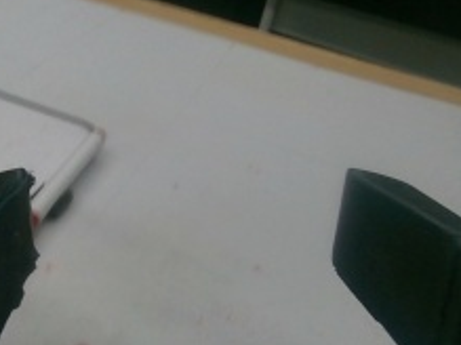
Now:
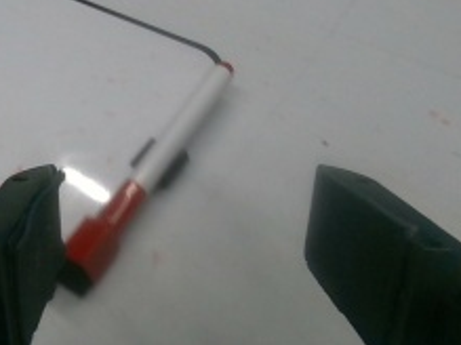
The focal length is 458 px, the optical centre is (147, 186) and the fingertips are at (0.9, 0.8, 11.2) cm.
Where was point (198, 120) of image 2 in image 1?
[79, 169]
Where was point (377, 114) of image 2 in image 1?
[213, 169]
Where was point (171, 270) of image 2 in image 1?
[63, 276]
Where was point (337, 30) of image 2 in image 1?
[181, 114]
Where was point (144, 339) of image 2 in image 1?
[41, 325]
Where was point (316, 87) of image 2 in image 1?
[167, 150]
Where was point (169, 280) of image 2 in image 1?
[62, 283]
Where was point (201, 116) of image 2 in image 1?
[81, 168]
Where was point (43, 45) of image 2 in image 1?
out of view
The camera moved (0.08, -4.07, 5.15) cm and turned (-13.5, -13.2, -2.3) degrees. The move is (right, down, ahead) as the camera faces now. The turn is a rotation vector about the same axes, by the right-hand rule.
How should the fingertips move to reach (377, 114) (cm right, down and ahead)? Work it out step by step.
In image 1: (213, 169)
Lens distortion: small
Corrected for the turn = (213, 169) rotated by (13.5, 13.2, 2.3) degrees = (335, 58)
Shift in y = 58 − 114 = -56 px
Pixels from centre = 58 − 186 = -128 px
Depth = (focal length × move down − pixels from centre × move ahead) ÷ shift = (458 × (-4.07) − (-128) × 5.15) ÷ (-56) = (-1864.06 − (-659.2)) ÷ (-56) = -1204.86 ÷ (-56) = 21.5 cm
Right of the camera = (x − centre x) × depth ÷ focal length = (377 − 147) × 21.5 ÷ 458 = 10.8 cm
Down from the camera = (y − centre y) × depth ÷ focal length = (114 − 186) × 21.5 ÷ 458 = -3.4 cm
From the fingertips = (right, down, depth) − fingertips = (10.8, -3.4, 21.5) − (0.9, 0.8, 11.2) = (9.9, -4.2, 10.3) cm
Between the fingers? no
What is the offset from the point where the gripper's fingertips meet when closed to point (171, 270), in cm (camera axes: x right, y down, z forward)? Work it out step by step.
In image 1: (63, 276)
Lens distortion: small
Corrected for the turn = (63, 276) rotated by (13.5, 13.2, 2.3) degrees = (169, 165)
Shift in y = 165 − 270 = -105 px
Pixels from centre = 165 − 186 = -21 px
Depth = (focal length × move down − pixels from centre × move ahead) ÷ shift = (458 × (-4.07) − (-21) × 5.15) ÷ (-105) = (-1864.06 − (-108.15)) ÷ (-105) = -1755.91 ÷ (-105) = 16.7 cm
Right of the camera = (x − centre x) × depth ÷ focal length = (171 − 147) × 16.7 ÷ 458 = 0.9 cm
Down from the camera = (y − centre y) × depth ÷ focal length = (270 − 186) × 16.7 ÷ 458 = 3.1 cm
From the fingertips = (right, down, depth) − fingertips = (0.9, 3.1, 16.7) − (0.9, 0.8, 11.2) = (0.0, 2.3, 5.5) cm
Between the fingers? no
